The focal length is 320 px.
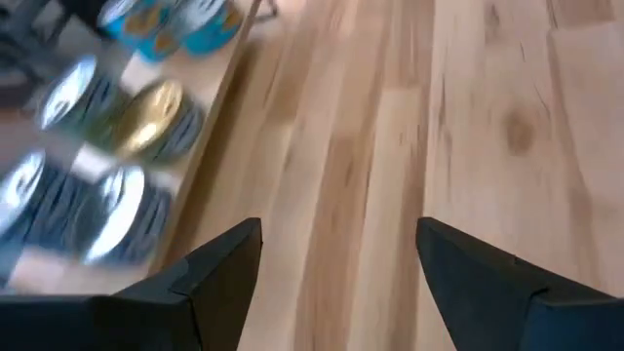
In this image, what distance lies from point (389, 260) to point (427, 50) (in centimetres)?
20.1

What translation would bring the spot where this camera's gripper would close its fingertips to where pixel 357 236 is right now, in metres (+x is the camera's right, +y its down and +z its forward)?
(0.023, 0.026, 0.135)

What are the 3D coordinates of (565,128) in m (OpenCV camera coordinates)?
(0.176, -0.035, 0.218)

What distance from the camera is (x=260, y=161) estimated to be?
320mm

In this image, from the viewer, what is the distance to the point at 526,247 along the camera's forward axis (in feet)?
0.644

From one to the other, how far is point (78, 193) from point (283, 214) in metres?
0.184

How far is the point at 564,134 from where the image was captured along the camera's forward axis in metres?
0.217

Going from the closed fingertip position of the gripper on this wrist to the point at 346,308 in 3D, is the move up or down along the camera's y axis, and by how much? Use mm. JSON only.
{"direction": "down", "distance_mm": 73}

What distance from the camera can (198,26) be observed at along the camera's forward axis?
338 millimetres

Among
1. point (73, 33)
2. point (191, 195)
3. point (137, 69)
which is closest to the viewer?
point (191, 195)

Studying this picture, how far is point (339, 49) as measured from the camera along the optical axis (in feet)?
1.139

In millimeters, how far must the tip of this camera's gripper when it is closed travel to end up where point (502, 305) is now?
53

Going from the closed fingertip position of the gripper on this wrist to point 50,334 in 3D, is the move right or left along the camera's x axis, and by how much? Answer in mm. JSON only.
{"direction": "left", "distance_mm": 40}

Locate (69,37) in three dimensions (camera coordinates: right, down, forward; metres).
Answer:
(-2.380, -1.374, 3.045)

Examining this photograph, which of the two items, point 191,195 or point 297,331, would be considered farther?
point 191,195

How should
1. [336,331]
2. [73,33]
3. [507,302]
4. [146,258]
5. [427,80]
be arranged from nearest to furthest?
[507,302], [336,331], [146,258], [427,80], [73,33]

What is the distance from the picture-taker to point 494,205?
0.215 meters

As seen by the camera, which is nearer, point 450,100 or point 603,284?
point 603,284

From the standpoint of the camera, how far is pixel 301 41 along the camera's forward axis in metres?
0.380

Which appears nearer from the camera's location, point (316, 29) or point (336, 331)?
point (336, 331)

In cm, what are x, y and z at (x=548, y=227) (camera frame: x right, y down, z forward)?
(14.7, 3.1, 19.6)

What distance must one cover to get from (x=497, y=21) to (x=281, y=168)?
23.7 cm

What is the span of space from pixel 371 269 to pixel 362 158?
9.5 cm

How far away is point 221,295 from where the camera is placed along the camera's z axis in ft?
0.233

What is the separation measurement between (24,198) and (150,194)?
10.0 cm

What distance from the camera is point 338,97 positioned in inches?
12.44

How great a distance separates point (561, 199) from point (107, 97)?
1.313ft
